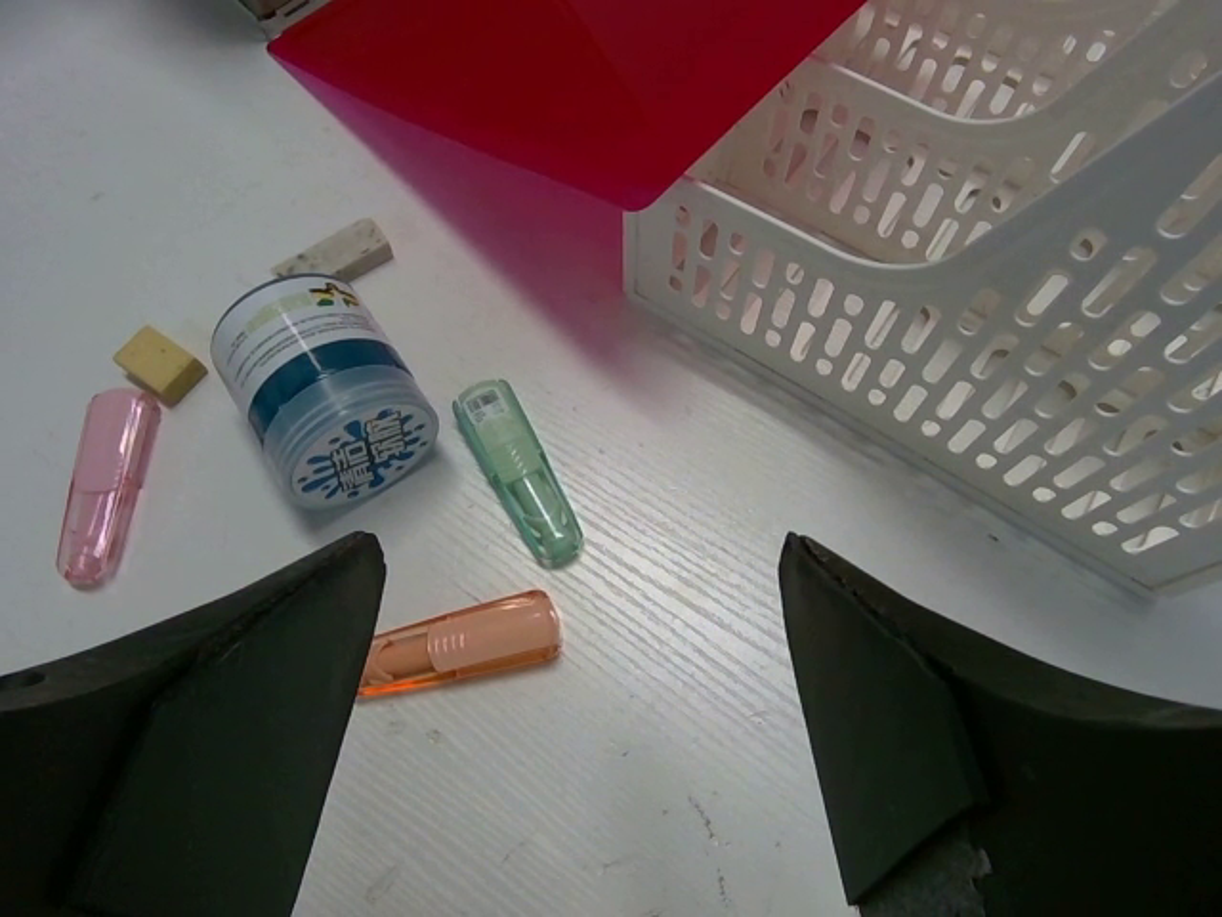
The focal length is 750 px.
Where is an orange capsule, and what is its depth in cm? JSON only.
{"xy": [463, 642], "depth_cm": 28.1}
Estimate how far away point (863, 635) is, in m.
0.105
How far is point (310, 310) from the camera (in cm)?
28.2
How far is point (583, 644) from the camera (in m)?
0.292
